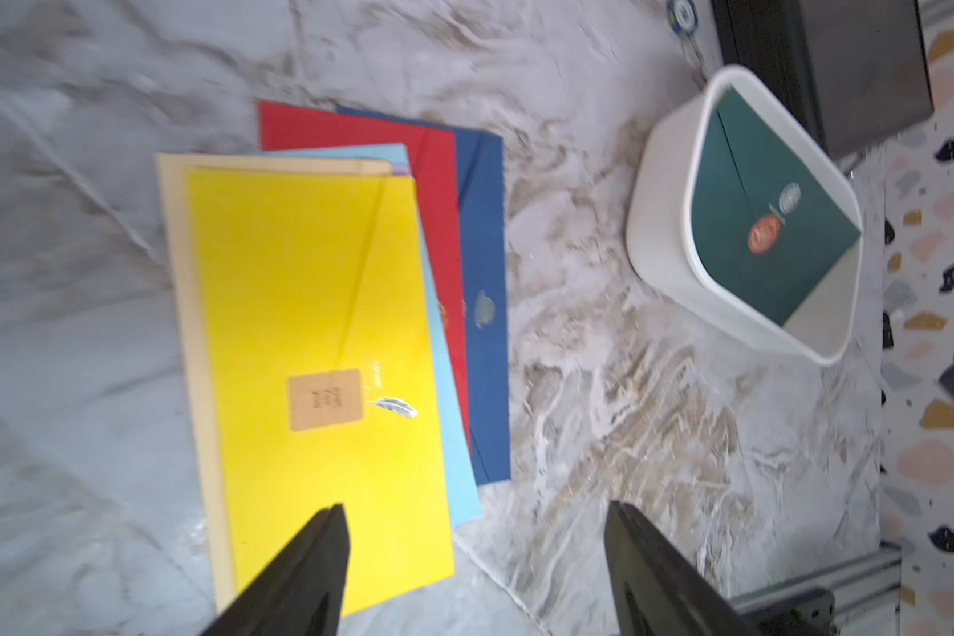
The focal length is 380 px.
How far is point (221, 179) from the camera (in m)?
0.183
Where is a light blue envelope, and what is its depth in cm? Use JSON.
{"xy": [463, 499], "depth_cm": 24.2}
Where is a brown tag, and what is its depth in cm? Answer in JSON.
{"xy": [322, 397], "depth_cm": 20.3}
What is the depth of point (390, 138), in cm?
22.5
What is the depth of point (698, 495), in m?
0.339
